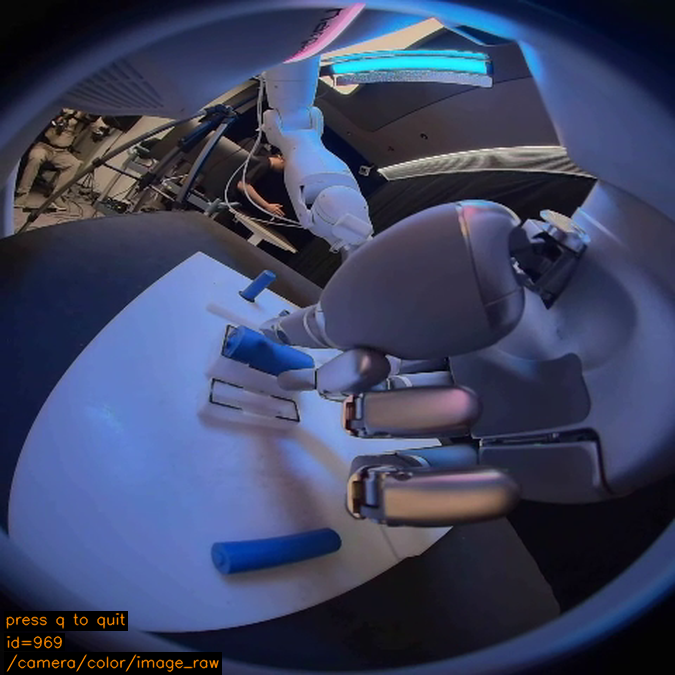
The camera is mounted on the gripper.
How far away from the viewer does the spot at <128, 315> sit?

The spot at <128, 315> sits about 10.2 centimeters away.

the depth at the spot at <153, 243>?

Somewhere near 19.0 centimeters.

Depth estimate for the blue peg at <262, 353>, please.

The blue peg at <262, 353> sits about 12.8 centimeters away.

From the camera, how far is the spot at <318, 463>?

The spot at <318, 463> sits about 11.6 centimeters away.

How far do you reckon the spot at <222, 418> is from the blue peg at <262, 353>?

Close to 4.9 centimeters.

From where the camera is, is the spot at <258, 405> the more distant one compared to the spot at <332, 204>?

no

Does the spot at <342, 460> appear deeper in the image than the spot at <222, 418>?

yes

